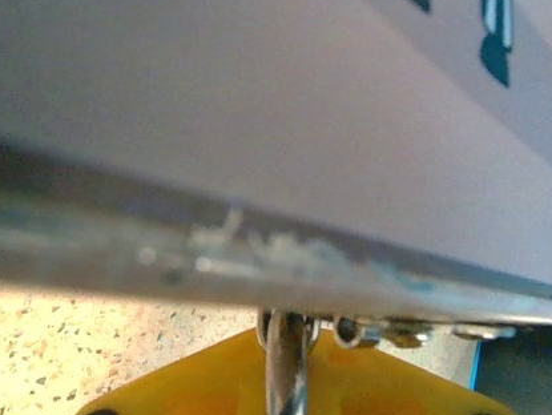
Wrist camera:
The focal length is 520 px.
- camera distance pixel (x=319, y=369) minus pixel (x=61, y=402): -3 in
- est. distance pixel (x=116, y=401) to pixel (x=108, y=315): 4 in
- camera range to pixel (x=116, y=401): 3 in
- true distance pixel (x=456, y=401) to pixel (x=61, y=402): 5 in
